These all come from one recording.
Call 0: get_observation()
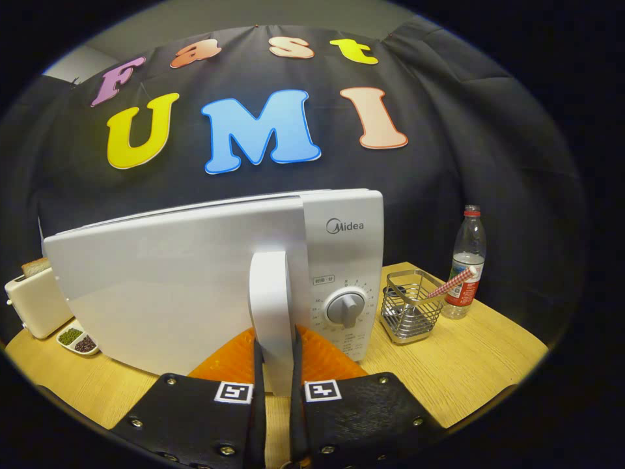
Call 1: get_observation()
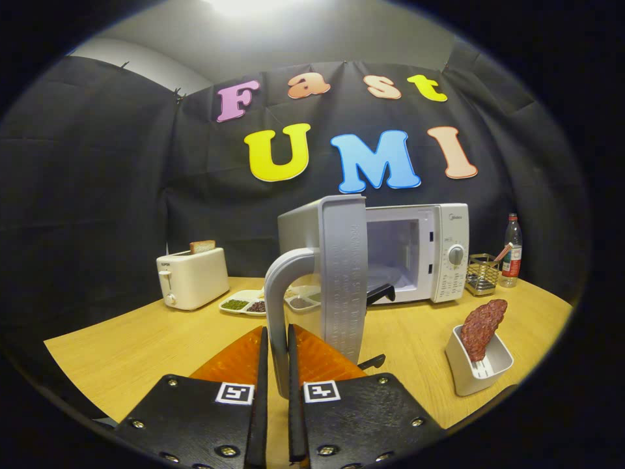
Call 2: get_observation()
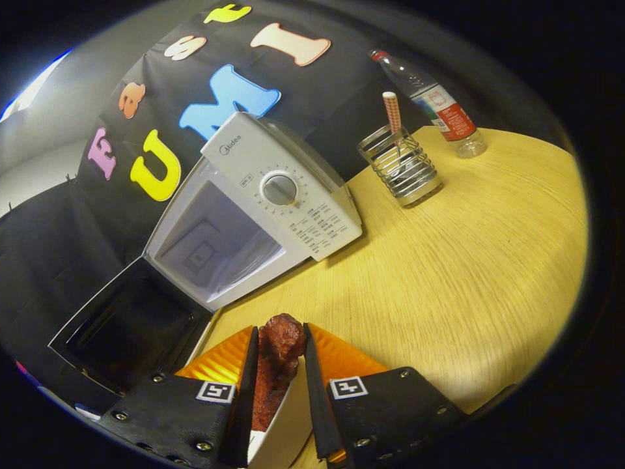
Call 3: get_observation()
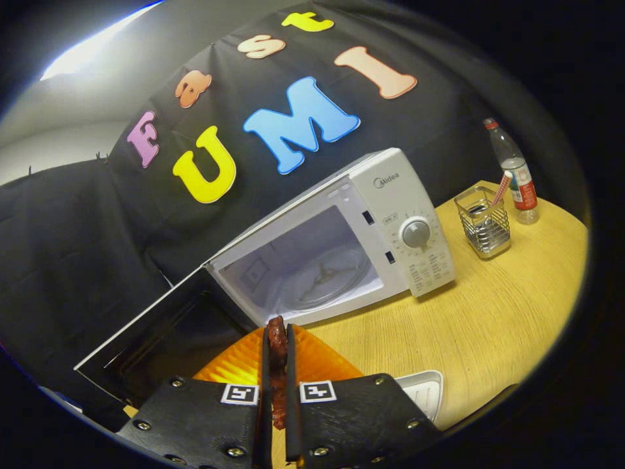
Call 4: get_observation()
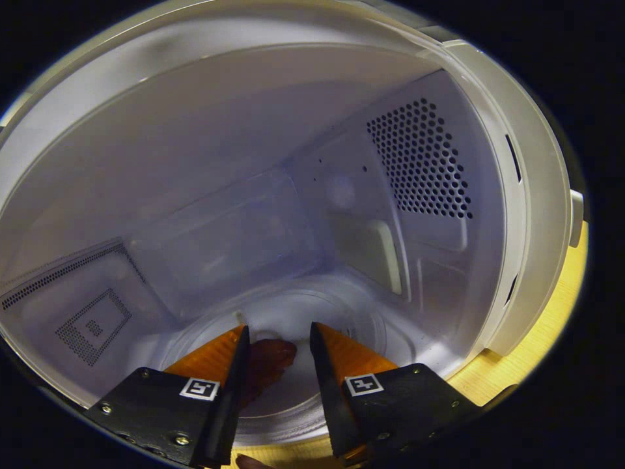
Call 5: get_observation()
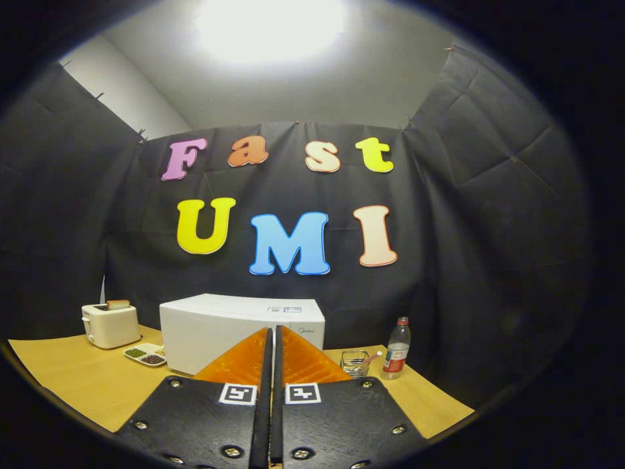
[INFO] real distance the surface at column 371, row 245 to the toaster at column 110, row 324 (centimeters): 103.5
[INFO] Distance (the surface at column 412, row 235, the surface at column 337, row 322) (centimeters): 51.4
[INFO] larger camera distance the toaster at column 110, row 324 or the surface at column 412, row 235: surface at column 412, row 235
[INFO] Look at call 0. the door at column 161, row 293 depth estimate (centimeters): 12.3
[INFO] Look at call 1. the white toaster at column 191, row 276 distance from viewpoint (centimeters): 47.2
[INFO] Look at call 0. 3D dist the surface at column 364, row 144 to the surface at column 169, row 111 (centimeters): 64.1
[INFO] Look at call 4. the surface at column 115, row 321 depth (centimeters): 15.0
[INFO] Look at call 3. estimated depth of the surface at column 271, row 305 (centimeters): 46.3
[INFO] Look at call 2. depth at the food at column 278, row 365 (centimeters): 11.1
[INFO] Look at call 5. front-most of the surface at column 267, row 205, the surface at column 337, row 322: surface at column 337, row 322
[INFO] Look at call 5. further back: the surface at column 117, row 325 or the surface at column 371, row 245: surface at column 371, row 245
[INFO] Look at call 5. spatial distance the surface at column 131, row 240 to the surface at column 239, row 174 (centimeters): 69.9
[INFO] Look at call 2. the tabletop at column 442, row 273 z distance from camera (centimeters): 14.3
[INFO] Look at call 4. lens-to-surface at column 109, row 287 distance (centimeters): 16.8
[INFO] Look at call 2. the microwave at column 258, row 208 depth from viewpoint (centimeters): 26.7
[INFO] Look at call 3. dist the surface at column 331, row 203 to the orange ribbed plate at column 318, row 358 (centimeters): 23.4
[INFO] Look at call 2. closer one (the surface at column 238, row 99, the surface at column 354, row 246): surface at column 354, row 246
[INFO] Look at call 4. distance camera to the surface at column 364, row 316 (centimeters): 18.8
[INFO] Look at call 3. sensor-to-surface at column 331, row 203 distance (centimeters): 29.1
